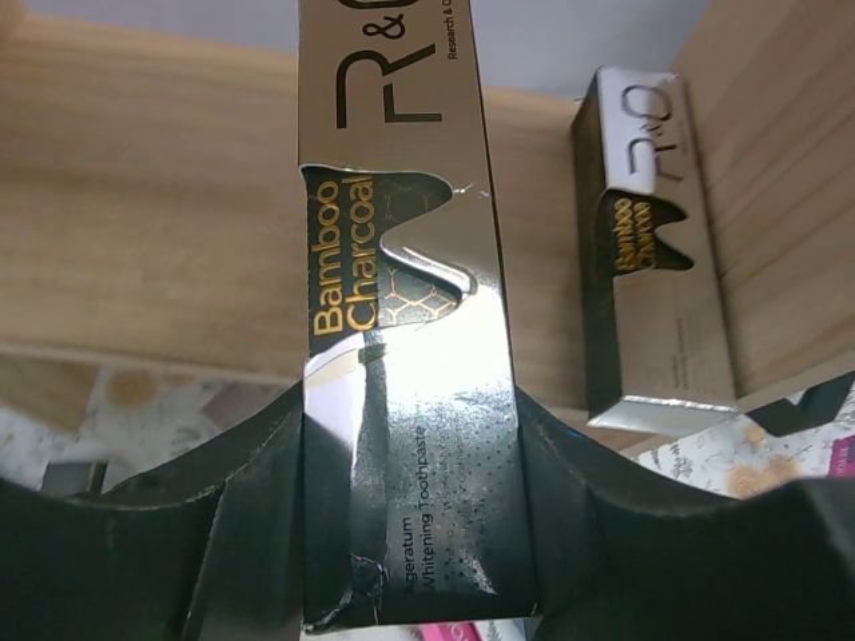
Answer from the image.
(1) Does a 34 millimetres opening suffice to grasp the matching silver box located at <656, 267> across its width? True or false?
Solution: false
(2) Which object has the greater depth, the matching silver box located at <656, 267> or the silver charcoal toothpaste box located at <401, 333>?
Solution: matching silver box
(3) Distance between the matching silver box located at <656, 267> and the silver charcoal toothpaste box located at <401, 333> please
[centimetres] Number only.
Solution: 15.3
